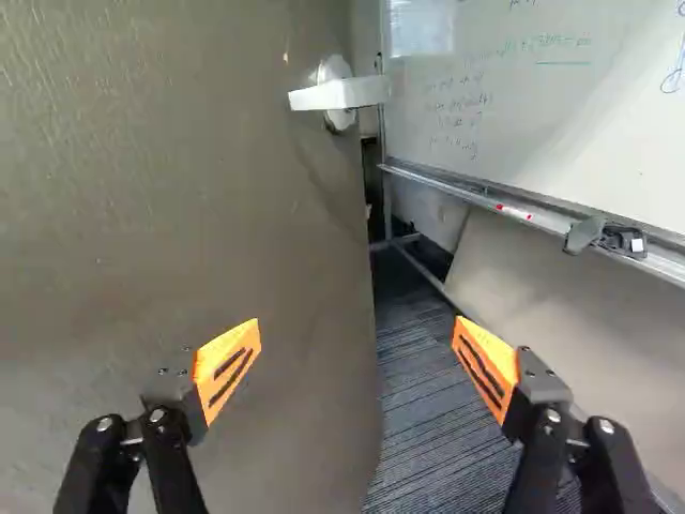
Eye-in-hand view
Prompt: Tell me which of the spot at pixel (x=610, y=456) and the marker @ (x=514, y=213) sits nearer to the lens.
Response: Between the spot at pixel (x=610, y=456) and the marker @ (x=514, y=213), the one that comes first in depth is the spot at pixel (x=610, y=456).

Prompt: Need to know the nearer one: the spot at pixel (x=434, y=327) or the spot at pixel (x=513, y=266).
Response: Between the spot at pixel (x=513, y=266) and the spot at pixel (x=434, y=327), the nearer to the camera turns out to be the spot at pixel (x=513, y=266).

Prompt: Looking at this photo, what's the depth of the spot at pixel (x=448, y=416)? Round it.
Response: The camera is separated from the spot at pixel (x=448, y=416) by 36 inches.

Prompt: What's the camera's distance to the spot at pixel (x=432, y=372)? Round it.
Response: Relative to the camera, the spot at pixel (x=432, y=372) sits at a depth of 42 inches.

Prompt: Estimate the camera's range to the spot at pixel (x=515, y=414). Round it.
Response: The estimated depth of the spot at pixel (x=515, y=414) from the camera is 5 inches.

